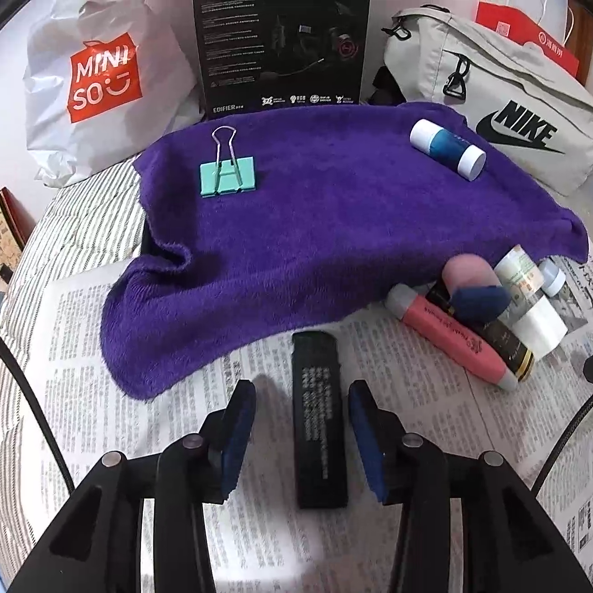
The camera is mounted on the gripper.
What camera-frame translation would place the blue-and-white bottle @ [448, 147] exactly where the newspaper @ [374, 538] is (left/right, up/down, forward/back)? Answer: left by 109mm / down by 254mm / back by 116mm
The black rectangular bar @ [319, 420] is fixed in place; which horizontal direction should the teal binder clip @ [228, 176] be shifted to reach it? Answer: right
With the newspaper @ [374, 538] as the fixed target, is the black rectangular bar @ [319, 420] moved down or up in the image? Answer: down
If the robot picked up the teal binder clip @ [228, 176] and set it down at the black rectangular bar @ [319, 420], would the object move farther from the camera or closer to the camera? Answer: closer
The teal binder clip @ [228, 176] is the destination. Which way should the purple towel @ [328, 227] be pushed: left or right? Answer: left
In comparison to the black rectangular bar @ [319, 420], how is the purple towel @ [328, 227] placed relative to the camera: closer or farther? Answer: farther
